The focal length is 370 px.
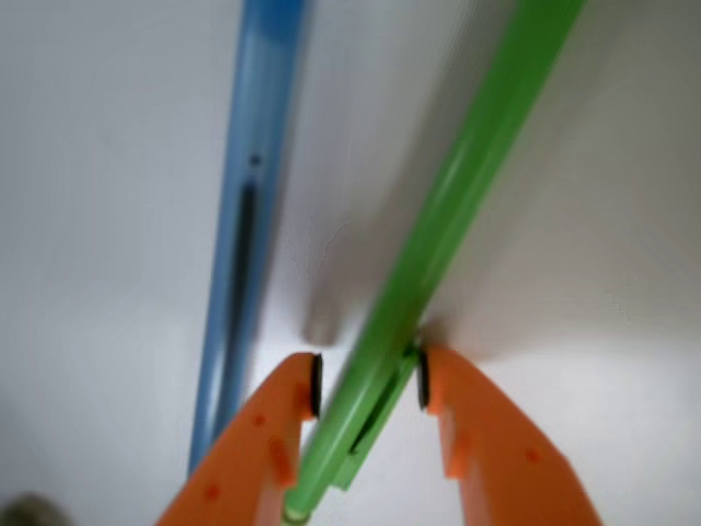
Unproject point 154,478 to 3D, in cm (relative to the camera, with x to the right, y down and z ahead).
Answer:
(-4.8, 4.8, 8.6)

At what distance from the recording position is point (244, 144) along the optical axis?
0.182ft

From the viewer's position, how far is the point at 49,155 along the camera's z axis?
2.43 inches

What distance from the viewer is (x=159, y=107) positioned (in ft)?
0.184

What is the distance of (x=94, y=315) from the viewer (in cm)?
7.2

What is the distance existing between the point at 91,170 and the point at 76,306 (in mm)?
28

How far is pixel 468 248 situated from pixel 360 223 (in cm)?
1.8

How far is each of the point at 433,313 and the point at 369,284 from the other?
13 mm

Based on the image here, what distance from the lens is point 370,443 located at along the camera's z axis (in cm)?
7.2

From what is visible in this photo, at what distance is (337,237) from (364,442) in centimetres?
3.9

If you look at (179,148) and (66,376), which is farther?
(66,376)

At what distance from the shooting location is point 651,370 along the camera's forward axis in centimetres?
6.3

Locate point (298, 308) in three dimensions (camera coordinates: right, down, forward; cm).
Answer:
(-1.2, 0.7, 6.8)

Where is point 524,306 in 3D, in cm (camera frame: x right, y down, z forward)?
(2.7, 0.6, 6.3)

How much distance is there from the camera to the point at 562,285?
6.0 centimetres

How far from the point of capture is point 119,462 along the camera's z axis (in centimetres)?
8.6

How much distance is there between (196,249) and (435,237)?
0.040m

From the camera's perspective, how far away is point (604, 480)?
7.2 centimetres

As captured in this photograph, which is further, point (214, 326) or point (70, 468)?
point (70, 468)

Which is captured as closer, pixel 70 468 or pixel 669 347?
pixel 669 347
